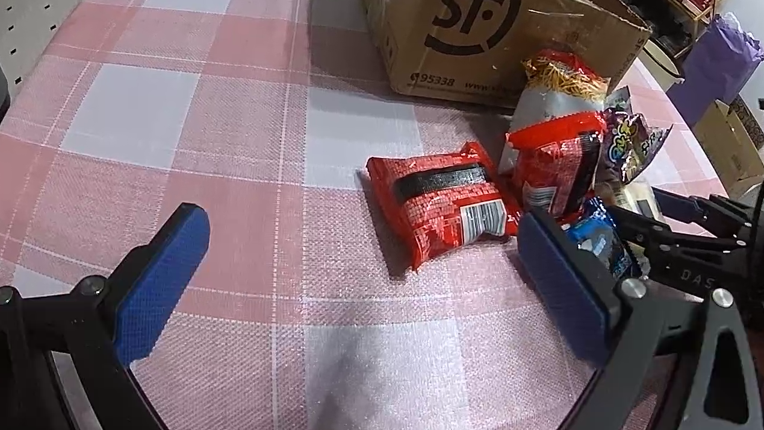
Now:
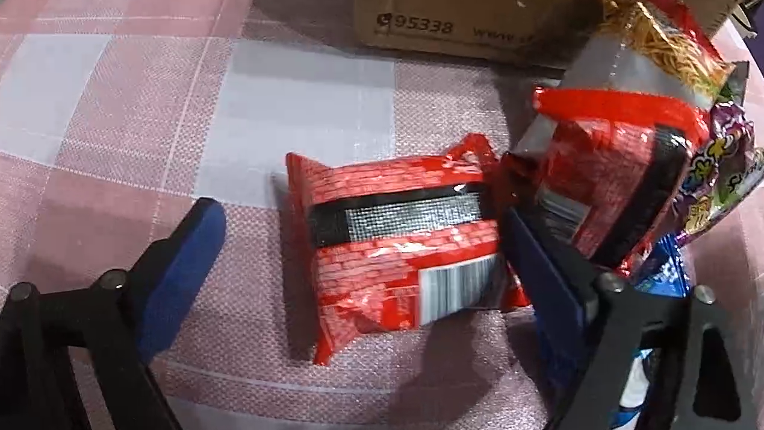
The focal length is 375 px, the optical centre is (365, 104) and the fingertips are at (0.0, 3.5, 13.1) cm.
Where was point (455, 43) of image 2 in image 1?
[453, 92]
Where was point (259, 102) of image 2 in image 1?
[334, 127]
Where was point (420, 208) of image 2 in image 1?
[455, 175]
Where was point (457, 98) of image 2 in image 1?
[455, 126]
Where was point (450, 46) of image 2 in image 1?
[450, 94]
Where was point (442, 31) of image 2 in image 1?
[447, 84]
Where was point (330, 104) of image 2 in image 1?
[380, 129]
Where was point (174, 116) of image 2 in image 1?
[276, 135]
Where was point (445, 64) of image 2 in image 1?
[445, 106]
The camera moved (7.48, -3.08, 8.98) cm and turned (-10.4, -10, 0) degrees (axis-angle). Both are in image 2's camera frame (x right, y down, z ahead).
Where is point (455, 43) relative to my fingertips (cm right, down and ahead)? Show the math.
Same point in image 1: (453, 92)
Lens distortion: small
Without the rotation = (453, 92) rotated by (10.4, 10, 0) degrees = (529, 20)
Shift in x = 529 − 455 = 74 px
Pixels from centre = 529 − 365 = 164 px
Depth = (focal length × move right − pixels from centre × move ahead) / shift = (375 × 7.48 − 164 × 8.98) / 74 = (2805 − 1472.72) / 74 = 1332.28 / 74 = 18.0 cm
Right of the camera ≈ 4.5 cm
Down from the camera ≈ -3.0 cm
From the fingertips = (right, down, depth) − fingertips = (4.5, -3.0, 18.0) − (0.0, 3.5, 13.1) = (4.5, -6.5, 4.9) cm
If I closed now, would that point be between the fingertips? no
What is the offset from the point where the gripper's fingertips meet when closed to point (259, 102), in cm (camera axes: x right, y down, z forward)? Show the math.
Same point in image 1: (334, 127)
Lens distortion: small
Without the rotation = (334, 127) rotated by (10.4, 10, 0) degrees = (400, 58)
Shift in x = 400 − 259 = 141 px
Pixels from centre = 400 − 365 = 35 px
Depth = (focal length × move right − pixels from centre × move ahead) / shift = (375 × 7.48 − 35 × 8.98) / 141 = (2805 − 314.3) / 141 = 2490.7 / 141 = 17.7 cm
Right of the camera = (x − centre x) × depth / focal length = (259 − 365) × 17.7 / 375 = -5.0 cm
Down from the camera = (y − centre y) × depth / focal length = (102 − 104) × 17.7 / 375 = -0.1 cm
From the fingertips = (right, down, depth) − fingertips = (-5.0, -0.1, 17.7) − (0.0, 3.5, 13.1) = (-5.0, -3.6, 4.6) cm
If I closed now, would that point be between the fingertips? no
